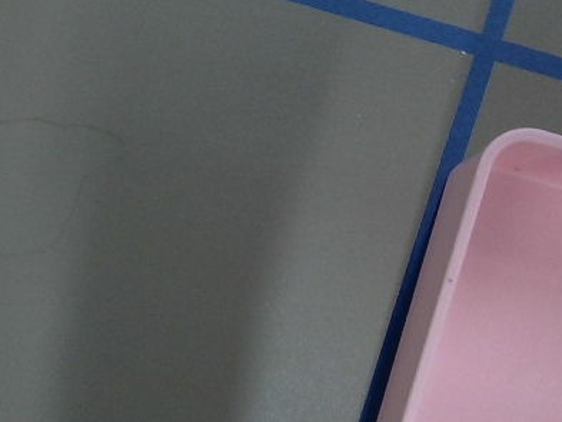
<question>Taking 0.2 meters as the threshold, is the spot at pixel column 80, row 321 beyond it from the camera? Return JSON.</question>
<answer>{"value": true}</answer>
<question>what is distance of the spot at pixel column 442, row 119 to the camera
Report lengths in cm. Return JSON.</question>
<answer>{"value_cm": 30.9}</answer>
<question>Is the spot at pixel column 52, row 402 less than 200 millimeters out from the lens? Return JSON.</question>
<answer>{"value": false}</answer>
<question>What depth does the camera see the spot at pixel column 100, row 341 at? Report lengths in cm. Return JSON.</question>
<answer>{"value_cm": 33.3}</answer>
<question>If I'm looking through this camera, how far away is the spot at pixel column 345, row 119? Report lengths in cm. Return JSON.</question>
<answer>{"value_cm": 31.3}</answer>
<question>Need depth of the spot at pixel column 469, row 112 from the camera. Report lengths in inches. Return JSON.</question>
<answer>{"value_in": 12.1}</answer>
